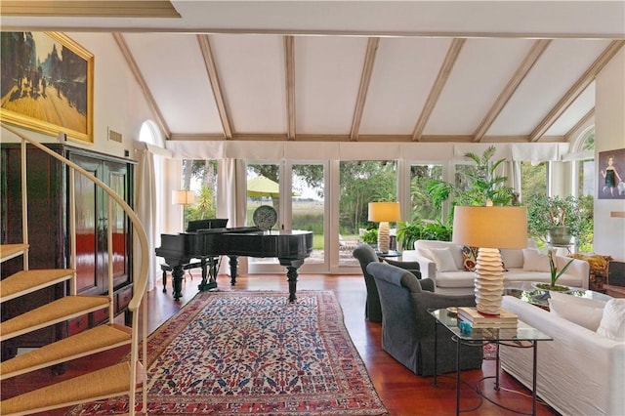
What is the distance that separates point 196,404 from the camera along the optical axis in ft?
9.05

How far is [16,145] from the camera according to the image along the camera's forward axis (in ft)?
10.6

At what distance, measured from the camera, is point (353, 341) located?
3988mm

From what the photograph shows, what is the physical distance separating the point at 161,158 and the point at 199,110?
4.10ft

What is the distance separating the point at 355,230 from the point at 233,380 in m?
4.91

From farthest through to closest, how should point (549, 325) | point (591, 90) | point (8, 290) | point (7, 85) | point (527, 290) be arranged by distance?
point (591, 90), point (527, 290), point (7, 85), point (549, 325), point (8, 290)

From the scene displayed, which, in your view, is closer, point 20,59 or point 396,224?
point 20,59

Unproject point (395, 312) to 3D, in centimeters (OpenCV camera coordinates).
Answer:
(72, 91, 343)

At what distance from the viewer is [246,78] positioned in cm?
608

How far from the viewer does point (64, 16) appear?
2812 millimetres

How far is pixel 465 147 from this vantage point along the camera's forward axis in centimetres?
752

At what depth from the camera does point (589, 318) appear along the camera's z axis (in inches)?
102

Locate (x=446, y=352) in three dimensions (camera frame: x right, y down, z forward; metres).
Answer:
(1.09, 1.17, 3.22)

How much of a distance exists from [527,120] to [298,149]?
13.8ft

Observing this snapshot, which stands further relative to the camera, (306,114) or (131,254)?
(306,114)

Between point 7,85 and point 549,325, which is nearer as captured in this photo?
point 549,325

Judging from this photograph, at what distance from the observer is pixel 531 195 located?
7.83 meters

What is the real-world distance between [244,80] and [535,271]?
503 cm

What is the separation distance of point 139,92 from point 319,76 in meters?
2.77

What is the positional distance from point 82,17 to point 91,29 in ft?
0.84

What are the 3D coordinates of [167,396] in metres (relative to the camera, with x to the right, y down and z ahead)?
(-1.05, 1.36, 2.86)

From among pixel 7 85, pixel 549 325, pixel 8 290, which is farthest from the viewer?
pixel 7 85

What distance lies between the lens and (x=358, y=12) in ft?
8.83
